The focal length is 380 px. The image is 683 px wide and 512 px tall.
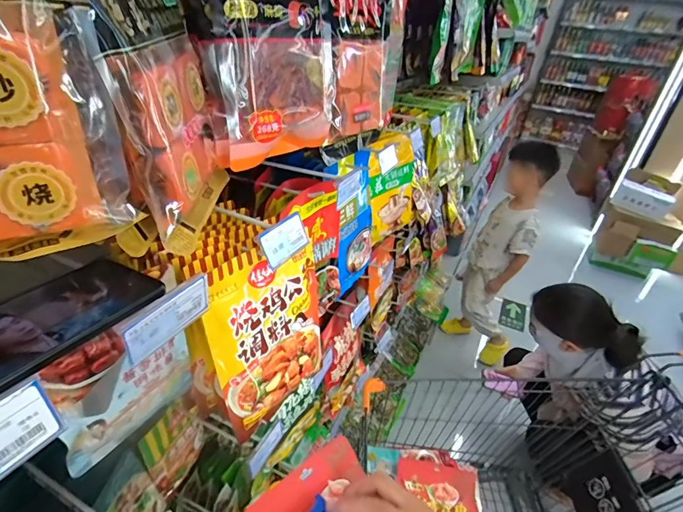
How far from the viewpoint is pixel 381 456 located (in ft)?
2.92

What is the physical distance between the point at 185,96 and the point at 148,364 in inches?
11.20

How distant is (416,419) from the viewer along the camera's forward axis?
96.2cm

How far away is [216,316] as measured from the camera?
17.01 inches

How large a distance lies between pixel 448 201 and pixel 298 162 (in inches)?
55.69

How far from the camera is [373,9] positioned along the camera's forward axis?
55.6 cm

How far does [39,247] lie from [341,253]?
552 mm

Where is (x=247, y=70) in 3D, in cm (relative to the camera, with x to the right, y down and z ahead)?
(-9.6, -19.0, 39.0)

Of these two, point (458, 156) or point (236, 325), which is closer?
point (236, 325)

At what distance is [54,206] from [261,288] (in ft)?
0.84

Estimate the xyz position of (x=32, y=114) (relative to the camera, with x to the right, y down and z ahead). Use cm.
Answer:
(-17.6, -8.1, 21.7)

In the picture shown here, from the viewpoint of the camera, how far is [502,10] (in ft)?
5.72

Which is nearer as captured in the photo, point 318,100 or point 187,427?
point 318,100

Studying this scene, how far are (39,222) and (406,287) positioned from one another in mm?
1688

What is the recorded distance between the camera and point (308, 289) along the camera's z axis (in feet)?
1.78

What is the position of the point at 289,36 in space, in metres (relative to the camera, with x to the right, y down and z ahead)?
(-0.056, -0.237, 0.410)

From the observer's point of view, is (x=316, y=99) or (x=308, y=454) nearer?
(x=316, y=99)

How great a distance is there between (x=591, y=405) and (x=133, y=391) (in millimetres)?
1284

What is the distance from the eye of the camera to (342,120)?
0.56m

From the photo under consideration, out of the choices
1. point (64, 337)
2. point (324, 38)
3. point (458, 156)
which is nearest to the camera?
point (64, 337)

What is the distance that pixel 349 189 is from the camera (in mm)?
569

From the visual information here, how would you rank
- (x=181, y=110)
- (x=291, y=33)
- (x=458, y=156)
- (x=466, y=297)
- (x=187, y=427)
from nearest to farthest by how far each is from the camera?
(x=181, y=110), (x=291, y=33), (x=187, y=427), (x=458, y=156), (x=466, y=297)

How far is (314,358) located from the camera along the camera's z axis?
589 mm
